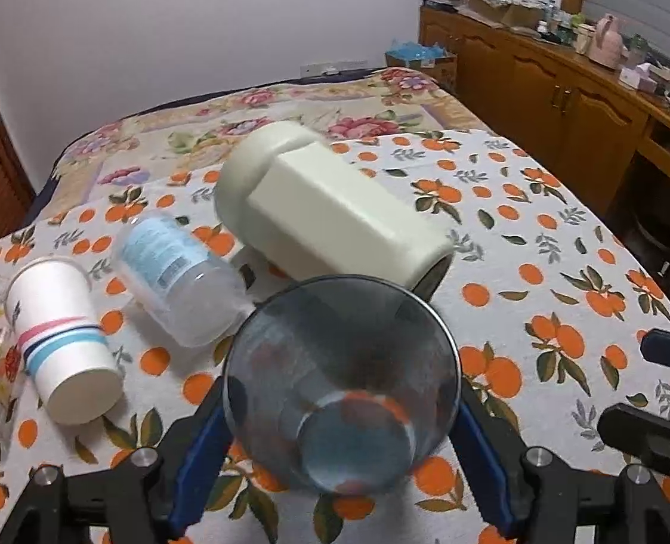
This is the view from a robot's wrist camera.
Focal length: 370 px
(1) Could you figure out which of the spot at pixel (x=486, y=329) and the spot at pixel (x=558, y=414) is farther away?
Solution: spot at pixel (x=486, y=329)
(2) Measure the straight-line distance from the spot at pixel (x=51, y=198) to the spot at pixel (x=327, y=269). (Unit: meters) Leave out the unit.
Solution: 0.998
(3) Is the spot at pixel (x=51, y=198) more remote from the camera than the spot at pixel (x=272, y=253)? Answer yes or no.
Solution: yes
